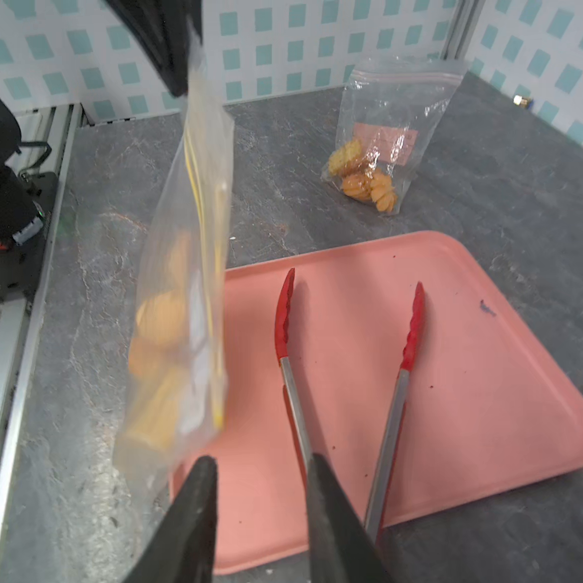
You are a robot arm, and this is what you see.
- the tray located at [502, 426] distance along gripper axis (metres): 0.121
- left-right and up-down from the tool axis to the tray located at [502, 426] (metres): right by 0.176; down by 0.108
